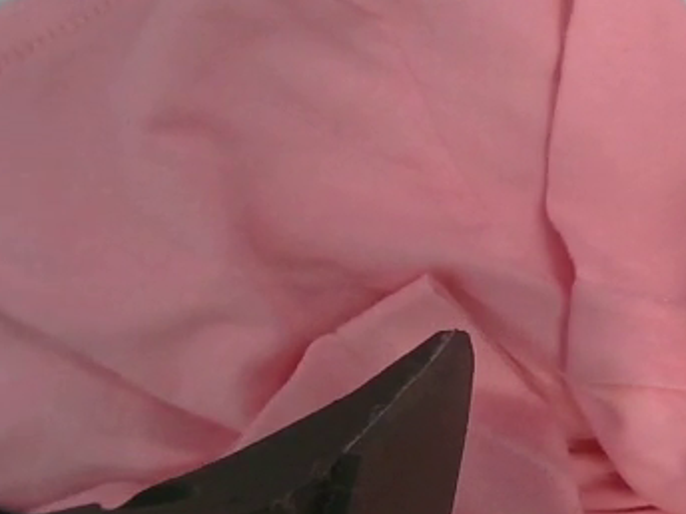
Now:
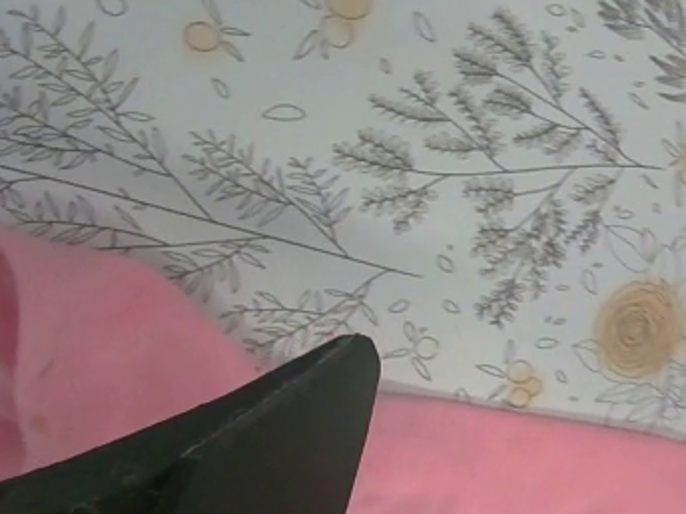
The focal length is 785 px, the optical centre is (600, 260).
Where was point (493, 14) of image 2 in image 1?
out of view
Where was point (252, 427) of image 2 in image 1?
on the gripper
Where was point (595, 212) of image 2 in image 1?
out of view
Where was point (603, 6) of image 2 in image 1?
out of view
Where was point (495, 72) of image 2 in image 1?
out of view
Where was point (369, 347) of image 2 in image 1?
on the gripper
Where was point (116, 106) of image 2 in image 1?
out of view
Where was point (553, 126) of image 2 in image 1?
out of view
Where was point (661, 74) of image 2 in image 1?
out of view
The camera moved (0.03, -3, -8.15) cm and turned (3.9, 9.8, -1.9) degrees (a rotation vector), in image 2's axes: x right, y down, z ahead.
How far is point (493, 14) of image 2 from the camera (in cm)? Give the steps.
Same point in image 1: out of view, so can't triangulate
Depth: about 25.7 cm
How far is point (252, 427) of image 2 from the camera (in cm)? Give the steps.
Same point in image 1: it moves with the camera, so can't triangulate
Depth: about 9.9 cm
